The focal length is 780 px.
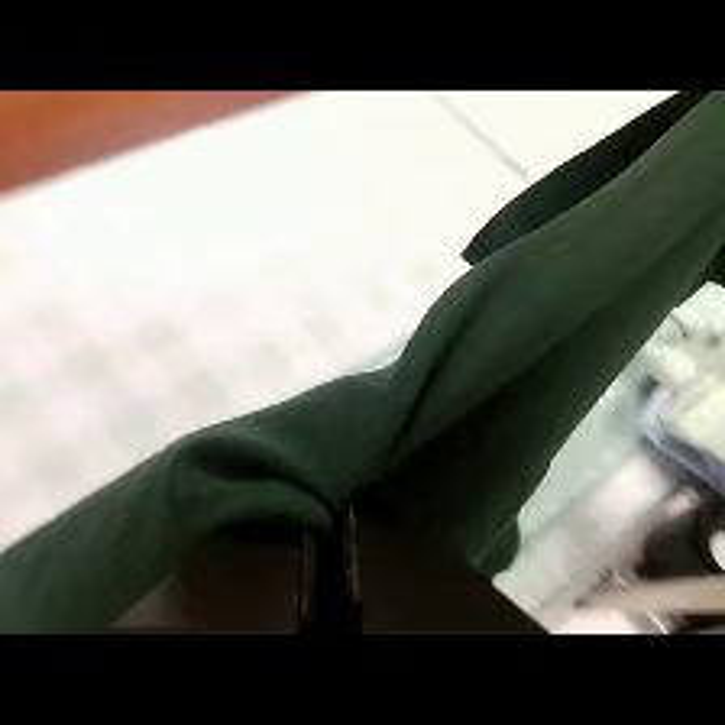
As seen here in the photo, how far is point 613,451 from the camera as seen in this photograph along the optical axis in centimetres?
84.0

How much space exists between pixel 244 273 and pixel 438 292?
0.22 meters

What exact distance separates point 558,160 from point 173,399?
2.095 ft

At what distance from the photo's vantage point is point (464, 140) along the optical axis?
1032 mm

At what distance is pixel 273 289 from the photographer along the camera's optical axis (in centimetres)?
83.6

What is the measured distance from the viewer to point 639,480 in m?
0.83

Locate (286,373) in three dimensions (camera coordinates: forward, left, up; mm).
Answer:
(787, 52, 1)

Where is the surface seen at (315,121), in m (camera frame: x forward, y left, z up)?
(0.980, 0.028, 0.320)

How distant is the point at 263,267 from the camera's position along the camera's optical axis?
2.780 feet

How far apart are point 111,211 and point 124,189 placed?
0.119ft

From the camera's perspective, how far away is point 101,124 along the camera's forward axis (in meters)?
0.88

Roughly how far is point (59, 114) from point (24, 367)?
12.54 inches

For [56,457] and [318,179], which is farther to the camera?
[318,179]

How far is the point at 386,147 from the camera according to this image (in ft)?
3.24

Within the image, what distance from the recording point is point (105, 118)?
0.89 meters

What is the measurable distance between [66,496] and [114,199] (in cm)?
34.3

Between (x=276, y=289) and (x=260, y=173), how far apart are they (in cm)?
16.7

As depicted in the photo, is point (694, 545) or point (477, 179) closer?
point (694, 545)

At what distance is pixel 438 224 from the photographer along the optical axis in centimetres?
94.3

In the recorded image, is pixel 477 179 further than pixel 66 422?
Yes

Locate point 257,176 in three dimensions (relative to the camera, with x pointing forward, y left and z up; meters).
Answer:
(0.910, 0.094, 0.233)
